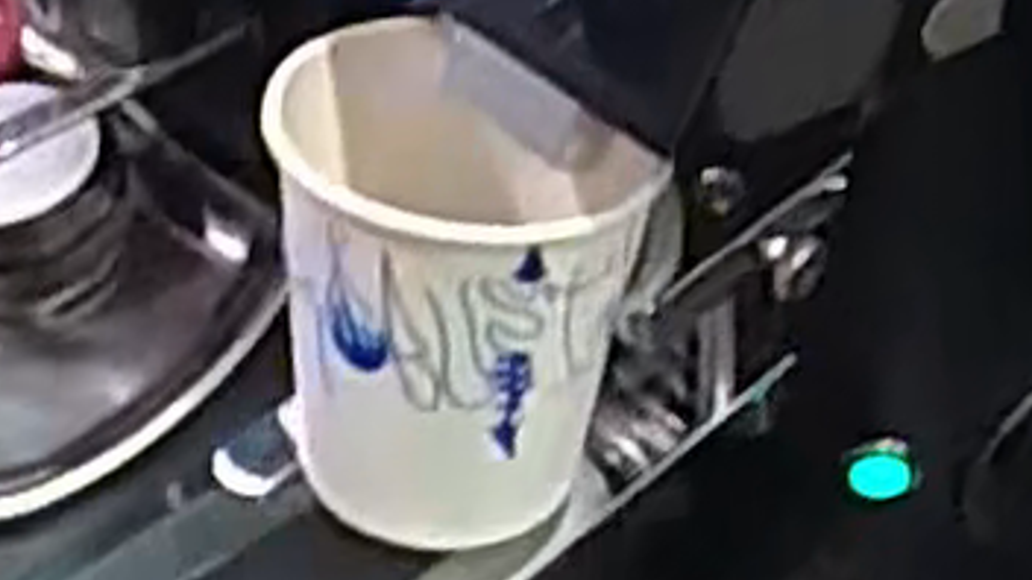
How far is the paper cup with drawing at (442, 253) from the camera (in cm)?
39.2
